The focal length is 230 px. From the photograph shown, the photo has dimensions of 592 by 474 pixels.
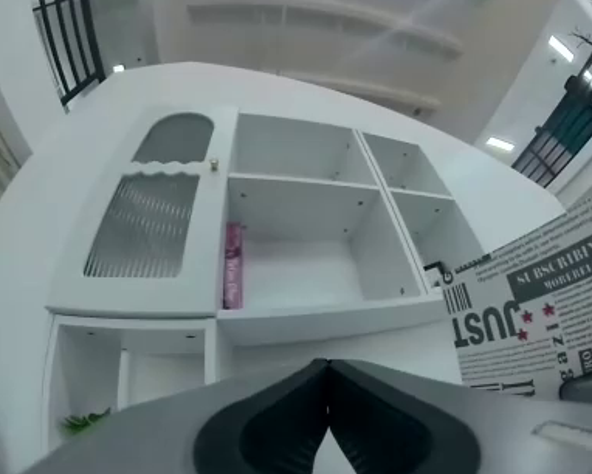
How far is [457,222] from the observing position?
0.635 metres

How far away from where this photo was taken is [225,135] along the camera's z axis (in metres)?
0.594

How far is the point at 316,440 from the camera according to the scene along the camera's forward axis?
0.283ft

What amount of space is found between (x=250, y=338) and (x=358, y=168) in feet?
1.939

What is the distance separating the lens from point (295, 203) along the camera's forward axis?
61.5 centimetres

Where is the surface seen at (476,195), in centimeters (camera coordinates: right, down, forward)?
(105.3, -25.6, 113.6)

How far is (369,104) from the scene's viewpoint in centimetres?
164.9

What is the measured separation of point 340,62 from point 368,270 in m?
4.357

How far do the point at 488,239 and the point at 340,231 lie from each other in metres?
0.831

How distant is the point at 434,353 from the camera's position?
1.902ft

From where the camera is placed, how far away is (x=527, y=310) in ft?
0.419

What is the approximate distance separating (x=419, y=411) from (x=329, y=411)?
5.3 centimetres

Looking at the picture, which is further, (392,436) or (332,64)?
(332,64)

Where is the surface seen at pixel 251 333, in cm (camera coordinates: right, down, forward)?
(-9.0, 19.1, 44.2)

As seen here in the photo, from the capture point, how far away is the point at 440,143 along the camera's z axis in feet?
4.786

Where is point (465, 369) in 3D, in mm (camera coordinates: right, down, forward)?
(157, 125, 167)

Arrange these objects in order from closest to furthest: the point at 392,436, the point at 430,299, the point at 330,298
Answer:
1. the point at 392,436
2. the point at 430,299
3. the point at 330,298

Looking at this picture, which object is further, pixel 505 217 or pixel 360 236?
pixel 505 217

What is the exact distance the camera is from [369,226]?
0.644 meters

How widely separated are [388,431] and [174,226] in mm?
440

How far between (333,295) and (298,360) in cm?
20.9

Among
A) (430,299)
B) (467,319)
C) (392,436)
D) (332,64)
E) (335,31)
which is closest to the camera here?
(392,436)
